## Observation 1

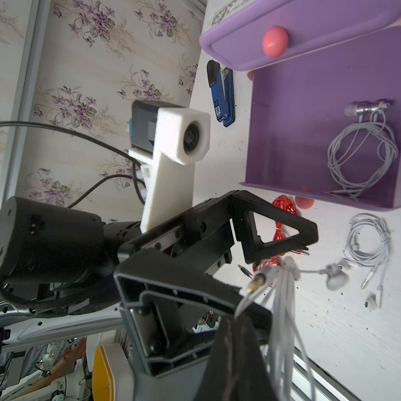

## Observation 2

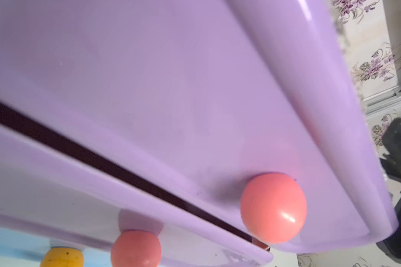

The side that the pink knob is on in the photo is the right.
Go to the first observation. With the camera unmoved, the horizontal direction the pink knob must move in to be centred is left.
